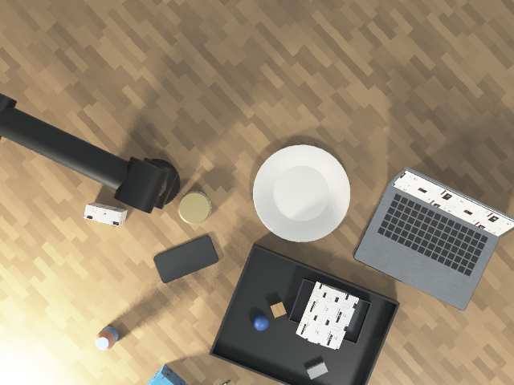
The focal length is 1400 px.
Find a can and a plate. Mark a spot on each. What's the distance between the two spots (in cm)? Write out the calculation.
Can: pixel (194, 208), depth ≈ 357.6 cm
Plate: pixel (301, 193), depth ≈ 360.6 cm
Offset across the image ≈ 27.6 cm
Depth offset = 360.6 - 357.6 = 3.0 cm
Total distance = sqrt(offset across the image^2 + depth offset^2) = sqrt(27.6^2 + 3.0^2) = 27.8 cm
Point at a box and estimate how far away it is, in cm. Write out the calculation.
Position in the image: (327, 315)
Opposite edges: (316, 343), (338, 289)
Apparent size = sqrt((338 - 316)^2 + (343 - 289)^2) = 58 px
Actual size ≈ 14.5 cm
Distance from the camera = focal length * actual size / apparent size = 1400 * 14.5 / 58 = 350.0 cm
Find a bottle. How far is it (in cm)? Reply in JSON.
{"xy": [106, 338], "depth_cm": 347.1}
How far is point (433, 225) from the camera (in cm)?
359.9
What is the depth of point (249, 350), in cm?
361.6
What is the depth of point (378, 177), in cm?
360.9
